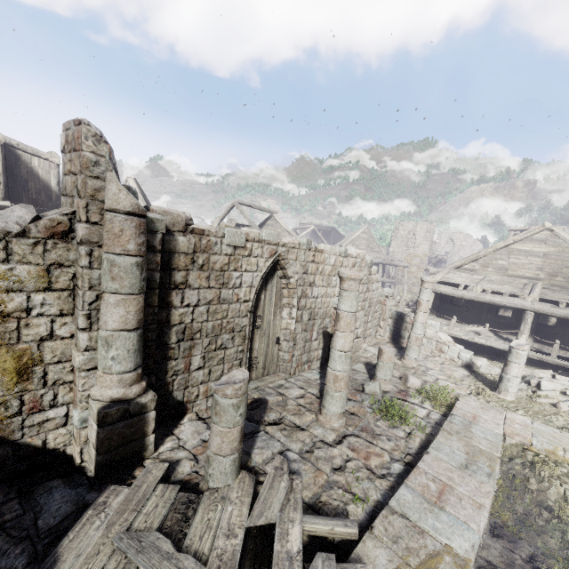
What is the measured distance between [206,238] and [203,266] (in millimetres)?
638

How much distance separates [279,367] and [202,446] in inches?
160

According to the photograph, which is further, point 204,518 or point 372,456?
point 372,456

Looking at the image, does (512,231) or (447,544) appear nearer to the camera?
(447,544)

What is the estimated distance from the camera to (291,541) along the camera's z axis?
3838 mm

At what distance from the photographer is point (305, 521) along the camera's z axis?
4.20m

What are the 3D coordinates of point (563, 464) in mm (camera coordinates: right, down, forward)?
(6980, 4509, 7125)

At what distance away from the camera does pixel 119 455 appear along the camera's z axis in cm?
514

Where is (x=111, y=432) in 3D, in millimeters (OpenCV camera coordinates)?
(-3001, 2569, 4938)

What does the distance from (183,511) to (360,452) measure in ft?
12.9

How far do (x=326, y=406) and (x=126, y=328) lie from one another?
506 cm

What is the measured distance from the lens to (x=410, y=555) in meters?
4.05

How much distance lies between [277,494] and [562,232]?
18607 millimetres

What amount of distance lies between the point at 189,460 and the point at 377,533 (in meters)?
3.58

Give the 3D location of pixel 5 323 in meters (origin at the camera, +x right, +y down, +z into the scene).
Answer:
(-4.12, 0.57, 4.21)

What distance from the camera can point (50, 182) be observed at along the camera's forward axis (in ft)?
48.4

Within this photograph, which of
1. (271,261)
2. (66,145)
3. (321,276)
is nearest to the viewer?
(66,145)

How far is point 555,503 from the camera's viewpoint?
6062 millimetres

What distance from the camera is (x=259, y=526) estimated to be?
4.05 m

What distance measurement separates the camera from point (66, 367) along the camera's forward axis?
494 centimetres

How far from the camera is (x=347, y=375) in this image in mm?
7172

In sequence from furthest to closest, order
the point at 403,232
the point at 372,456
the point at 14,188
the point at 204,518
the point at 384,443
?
1. the point at 403,232
2. the point at 14,188
3. the point at 384,443
4. the point at 372,456
5. the point at 204,518

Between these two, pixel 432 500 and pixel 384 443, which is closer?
pixel 432 500
